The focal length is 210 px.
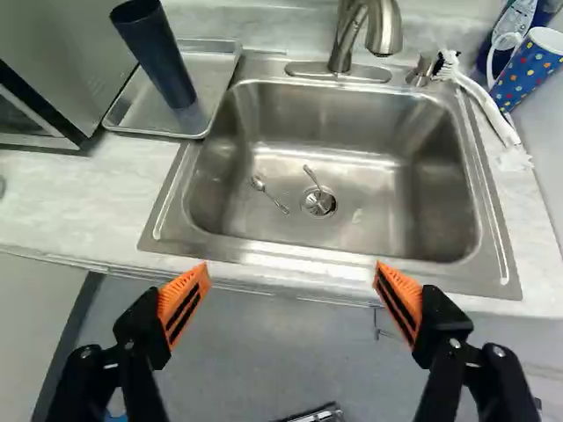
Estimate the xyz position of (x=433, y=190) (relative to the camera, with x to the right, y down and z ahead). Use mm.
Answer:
(348, -68, 502)

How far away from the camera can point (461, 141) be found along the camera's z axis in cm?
44.2

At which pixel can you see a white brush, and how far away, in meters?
(489, 111), 0.448 meters

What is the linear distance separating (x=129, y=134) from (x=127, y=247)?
262mm

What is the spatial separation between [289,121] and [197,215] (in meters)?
0.378

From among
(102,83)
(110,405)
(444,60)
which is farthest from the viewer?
(110,405)

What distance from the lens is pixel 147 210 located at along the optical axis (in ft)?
1.262

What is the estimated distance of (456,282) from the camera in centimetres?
32.9

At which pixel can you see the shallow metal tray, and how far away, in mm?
[141, 125], 463 mm

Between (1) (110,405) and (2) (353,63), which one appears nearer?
(2) (353,63)

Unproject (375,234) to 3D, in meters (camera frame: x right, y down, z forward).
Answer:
(0.241, 0.044, 0.585)

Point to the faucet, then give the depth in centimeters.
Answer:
(384, 26), 27.1 centimeters

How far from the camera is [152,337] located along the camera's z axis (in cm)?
11.1

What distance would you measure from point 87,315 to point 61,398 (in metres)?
1.501

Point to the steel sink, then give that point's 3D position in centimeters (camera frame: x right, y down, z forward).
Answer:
(414, 206), at (33.8, -3.3, 56.1)

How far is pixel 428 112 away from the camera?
509 mm

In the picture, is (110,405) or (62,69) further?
(110,405)

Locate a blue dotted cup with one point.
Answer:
[531, 69]

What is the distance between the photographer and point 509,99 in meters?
0.430

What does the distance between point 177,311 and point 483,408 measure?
0.168 m

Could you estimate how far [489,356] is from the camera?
3.78 inches

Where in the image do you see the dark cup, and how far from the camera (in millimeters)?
[157,57], 375 millimeters

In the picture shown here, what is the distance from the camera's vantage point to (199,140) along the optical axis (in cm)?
44.5
